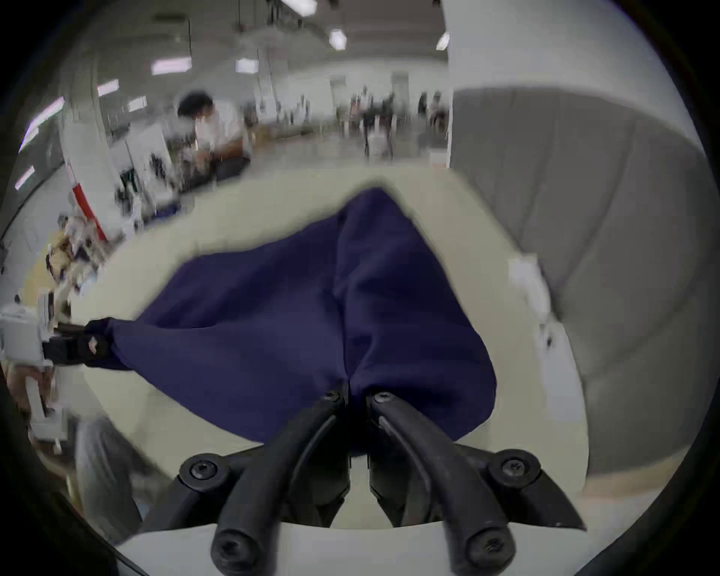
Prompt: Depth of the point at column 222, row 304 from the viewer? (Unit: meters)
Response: Somewhere near 0.279 m.

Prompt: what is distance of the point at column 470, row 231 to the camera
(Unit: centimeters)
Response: 43.2 cm or so.

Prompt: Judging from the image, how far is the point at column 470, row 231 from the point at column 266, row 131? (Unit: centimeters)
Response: About 767.2 cm.

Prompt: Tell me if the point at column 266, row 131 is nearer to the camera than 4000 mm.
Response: nope

